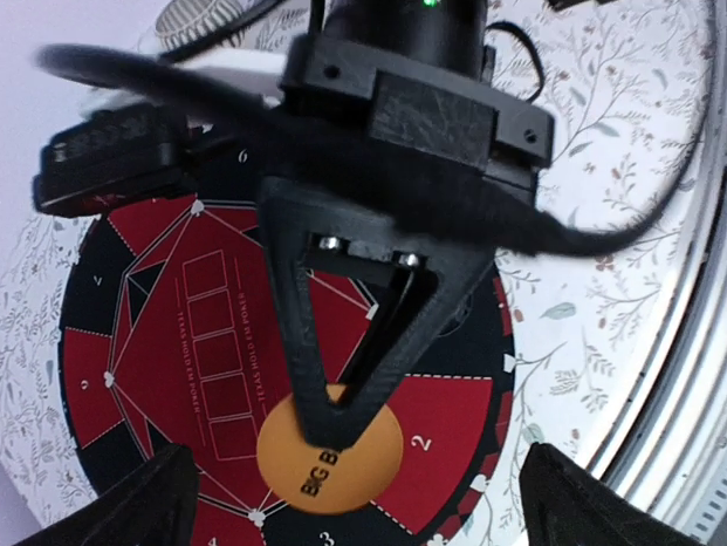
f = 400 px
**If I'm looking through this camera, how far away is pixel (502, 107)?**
7.7 cm

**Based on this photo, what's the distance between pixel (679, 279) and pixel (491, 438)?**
20.5 cm

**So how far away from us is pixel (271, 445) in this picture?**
11.7 cm

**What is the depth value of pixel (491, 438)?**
27.0 cm

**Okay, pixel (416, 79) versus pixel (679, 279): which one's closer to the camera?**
Pixel (416, 79)

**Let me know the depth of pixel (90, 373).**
35.7 cm

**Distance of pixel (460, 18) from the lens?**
9.9 cm

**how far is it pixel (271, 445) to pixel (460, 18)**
14.3 cm

